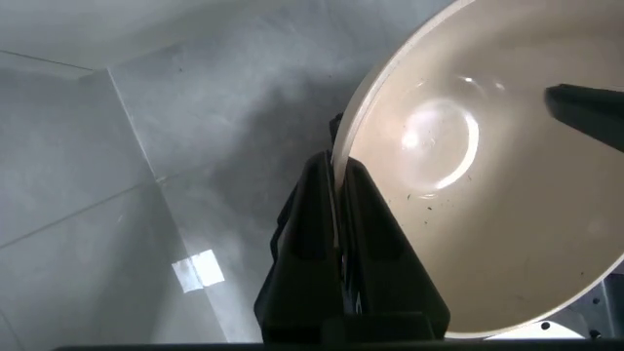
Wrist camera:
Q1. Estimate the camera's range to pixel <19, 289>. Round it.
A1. around 35 cm

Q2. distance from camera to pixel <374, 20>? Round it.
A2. around 64 cm

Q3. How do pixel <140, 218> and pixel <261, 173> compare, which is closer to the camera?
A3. pixel <140, 218>

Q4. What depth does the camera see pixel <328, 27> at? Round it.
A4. around 64 cm

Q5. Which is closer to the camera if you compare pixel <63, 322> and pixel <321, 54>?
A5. pixel <63, 322>

